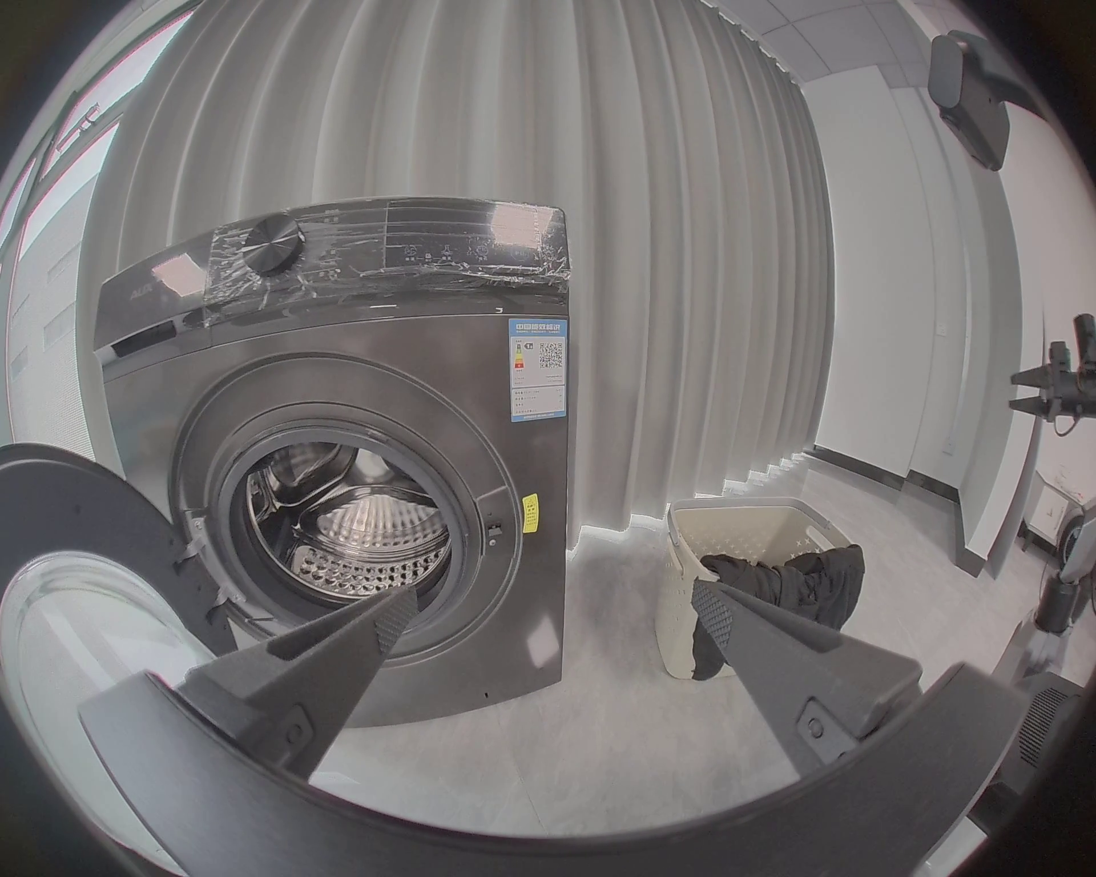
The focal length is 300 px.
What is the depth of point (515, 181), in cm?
58.5
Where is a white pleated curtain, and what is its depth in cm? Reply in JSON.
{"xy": [685, 286], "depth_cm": 83.4}
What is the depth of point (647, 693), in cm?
49.9
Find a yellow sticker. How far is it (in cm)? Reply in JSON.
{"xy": [529, 513], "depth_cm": 36.2}
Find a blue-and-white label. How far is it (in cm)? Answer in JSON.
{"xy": [536, 369], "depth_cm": 31.2}
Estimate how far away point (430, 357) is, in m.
0.268
